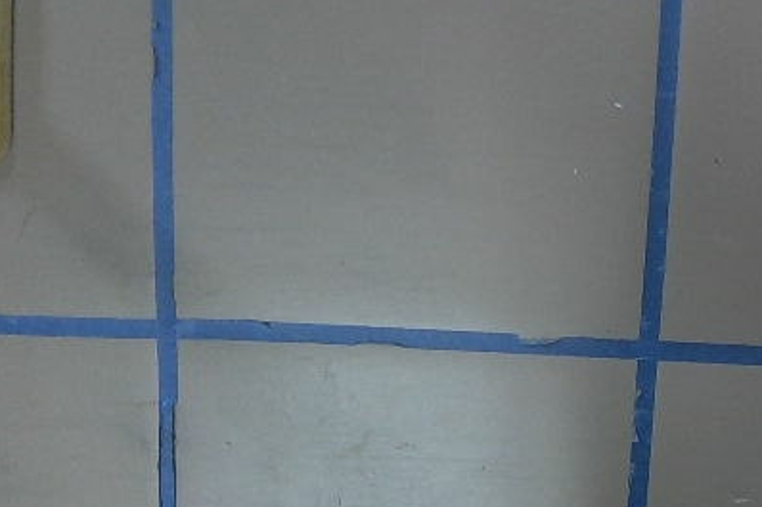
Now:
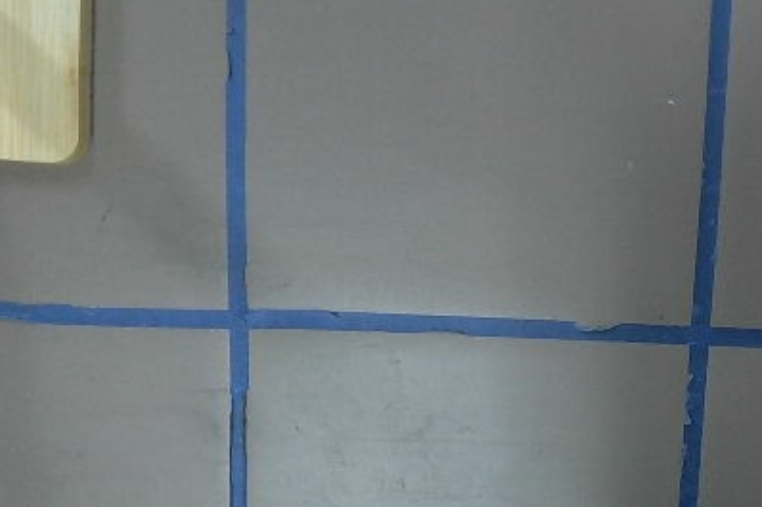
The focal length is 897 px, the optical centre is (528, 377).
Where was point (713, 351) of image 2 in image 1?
[662, 366]
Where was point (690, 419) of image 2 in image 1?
[638, 437]
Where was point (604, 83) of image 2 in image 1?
[548, 84]
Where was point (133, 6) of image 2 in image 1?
[54, 0]
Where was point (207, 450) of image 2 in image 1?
[135, 465]
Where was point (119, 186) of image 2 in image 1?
[41, 189]
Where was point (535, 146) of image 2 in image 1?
[476, 150]
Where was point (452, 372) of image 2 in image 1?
[390, 386]
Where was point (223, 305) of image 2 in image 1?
[150, 314]
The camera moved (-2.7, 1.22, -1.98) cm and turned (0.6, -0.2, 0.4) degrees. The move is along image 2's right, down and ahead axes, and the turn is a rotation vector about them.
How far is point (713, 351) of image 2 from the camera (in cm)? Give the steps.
In image 1: (662, 366)
Lens distortion: small
Without the rotation = (662, 366) rotated by (-0.6, 0.2, -0.4) degrees = (665, 374)
Shift in x = 665 - 713 = -48 px
Pixels from centre = 665 - 528 = 137 px
Depth = (focal length * move right - pixels from centre * move ahead) / shift = (897 * (-2.7) - 137 * (-1.98)) / (-48) = (-2421.9 - (-271.26)) / (-48) = -2150.64 / (-48) = 44.8 cm
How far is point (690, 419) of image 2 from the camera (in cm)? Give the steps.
In image 1: (638, 437)
Lens distortion: small
Without the rotation = (638, 437) rotated by (-0.6, 0.2, -0.4) degrees = (642, 446)
Shift in x = 642 - 690 = -48 px
Pixels from centre = 642 - 528 = 114 px
Depth = (focal length * move right - pixels from centre * move ahead) / shift = (897 * (-2.7) - 114 * (-1.98)) / (-48) = (-2421.9 - (-225.72)) / (-48) = -2196.18 / (-48) = 45.8 cm
